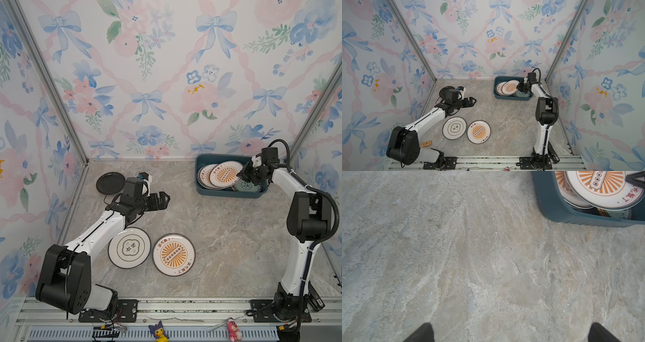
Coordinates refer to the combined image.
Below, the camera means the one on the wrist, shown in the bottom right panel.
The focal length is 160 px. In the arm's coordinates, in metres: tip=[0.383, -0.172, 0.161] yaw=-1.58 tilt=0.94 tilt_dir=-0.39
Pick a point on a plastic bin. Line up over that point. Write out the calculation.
Plastic bin: pixel (545, 194)
Spot straight below the gripper: (460, 318)
Gap right in the picture: about 0.129 m
Gap up in the picture: about 0.198 m
Picture right, in the arm's axes = (cos(yaw), sin(yaw)) = (cos(-1.58), sin(-1.58)) = (-0.009, -1.000)
Picture up, in the arm's axes = (-sin(yaw), cos(yaw)) = (1.000, -0.009)
Move = gap right * picture right + gap up * picture up = 0.129 * (-0.009, -1.000) + 0.198 * (1.000, -0.009) = (0.197, -0.131) m
New position = tip + move = (0.383, -0.172) + (0.197, -0.131) = (0.580, -0.303) m
Distance to move = sqrt(0.197^2 + (-0.131)^2) = 0.237 m
Lined up before the move (within 0.02 m)? 0.237 >= 0.02, so no
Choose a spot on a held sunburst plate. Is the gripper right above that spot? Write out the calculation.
Held sunburst plate: pixel (597, 173)
Spot straight below the gripper: (460, 318)
Gap right in the picture: about 0.264 m
Gap up in the picture: about 0.277 m
Picture right, in the arm's axes = (cos(yaw), sin(yaw)) = (cos(-1.58), sin(-1.58)) = (-0.009, -1.000)
Picture up, in the arm's axes = (-sin(yaw), cos(yaw)) = (1.000, -0.009)
Move = gap right * picture right + gap up * picture up = 0.264 * (-0.009, -1.000) + 0.277 * (1.000, -0.009) = (0.275, -0.266) m
New position = tip + move = (0.383, -0.172) + (0.275, -0.266) = (0.658, -0.438) m
Distance to move = sqrt(0.275^2 + (-0.266)^2) = 0.383 m
Lined up (within 0.02 m)? 0.383 >= 0.02, so no
